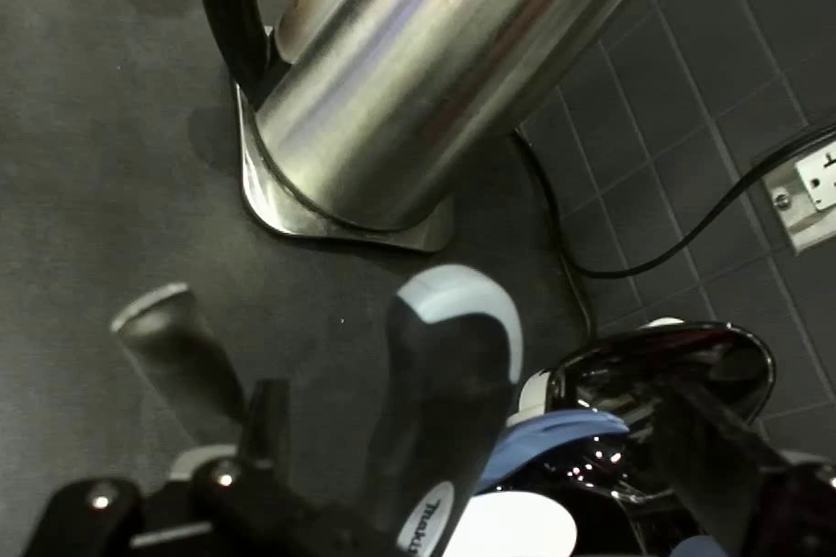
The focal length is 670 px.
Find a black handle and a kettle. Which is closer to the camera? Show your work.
Black handle: at (456, 336), depth: about 16.2 cm
Kettle: at (382, 81), depth: about 34.1 cm
Compare the depths: 16.2 < 34.1
Answer: black handle
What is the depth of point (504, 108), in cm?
34.6
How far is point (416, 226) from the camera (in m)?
0.455
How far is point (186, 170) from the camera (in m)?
0.417
